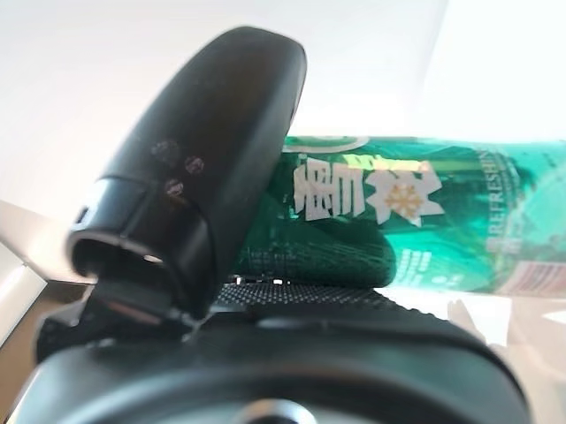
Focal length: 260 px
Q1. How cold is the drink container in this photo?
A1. The photo can't show its temperature.

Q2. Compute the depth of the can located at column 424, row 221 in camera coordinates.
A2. 0.08 meters

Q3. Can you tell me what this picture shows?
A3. A black gripper is up close to a shiny green drink container lying on its side, with a bright, pale background behind it.

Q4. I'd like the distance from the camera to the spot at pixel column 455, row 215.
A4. 0.08 meters

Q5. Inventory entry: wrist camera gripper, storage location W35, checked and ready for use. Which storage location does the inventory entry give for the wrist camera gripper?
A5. The entry gives storage location W35.

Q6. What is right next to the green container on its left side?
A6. A black gripper finger is next to it, partly covering its left end.

